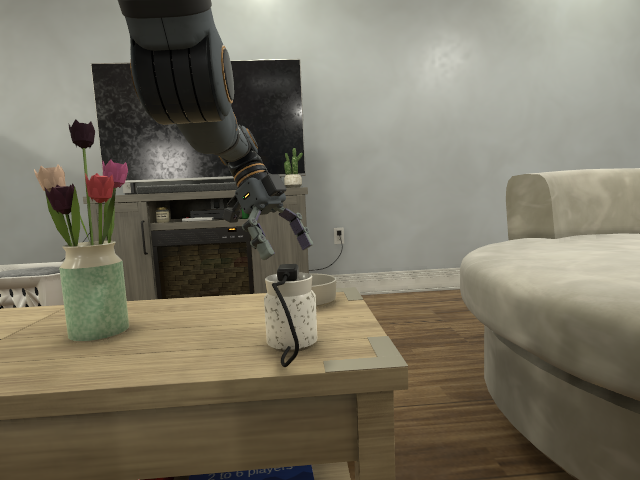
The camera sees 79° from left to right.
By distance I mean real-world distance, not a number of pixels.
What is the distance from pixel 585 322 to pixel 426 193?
2.093m

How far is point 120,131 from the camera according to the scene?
233.9cm

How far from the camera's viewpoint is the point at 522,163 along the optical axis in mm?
2771

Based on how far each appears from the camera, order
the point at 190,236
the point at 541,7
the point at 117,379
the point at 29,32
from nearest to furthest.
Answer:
1. the point at 117,379
2. the point at 190,236
3. the point at 29,32
4. the point at 541,7

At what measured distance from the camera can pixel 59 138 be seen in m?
2.543

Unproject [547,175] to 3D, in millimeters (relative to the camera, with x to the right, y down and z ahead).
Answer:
(891, -253, 1531)

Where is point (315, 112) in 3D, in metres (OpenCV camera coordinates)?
(-0.030, -0.860, 2.633)

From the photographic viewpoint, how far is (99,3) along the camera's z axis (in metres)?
2.466

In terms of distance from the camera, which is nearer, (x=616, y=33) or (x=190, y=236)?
(x=190, y=236)

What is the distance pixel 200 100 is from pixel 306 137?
7.630 feet

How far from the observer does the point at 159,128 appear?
2.352 metres

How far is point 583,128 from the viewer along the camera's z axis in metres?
2.771

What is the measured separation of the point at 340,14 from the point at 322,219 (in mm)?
1355

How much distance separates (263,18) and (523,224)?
205.8cm

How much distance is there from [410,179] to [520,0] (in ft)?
4.591

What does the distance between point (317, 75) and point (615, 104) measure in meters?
2.120

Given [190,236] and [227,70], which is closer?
[227,70]

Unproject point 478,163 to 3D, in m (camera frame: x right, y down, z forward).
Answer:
(1.116, -0.538, 2.750)

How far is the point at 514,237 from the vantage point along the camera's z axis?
1631mm

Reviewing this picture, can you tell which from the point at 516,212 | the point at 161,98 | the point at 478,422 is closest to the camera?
the point at 161,98

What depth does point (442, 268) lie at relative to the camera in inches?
111.08

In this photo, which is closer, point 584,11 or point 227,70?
point 227,70

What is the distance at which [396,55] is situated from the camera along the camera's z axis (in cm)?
262.6
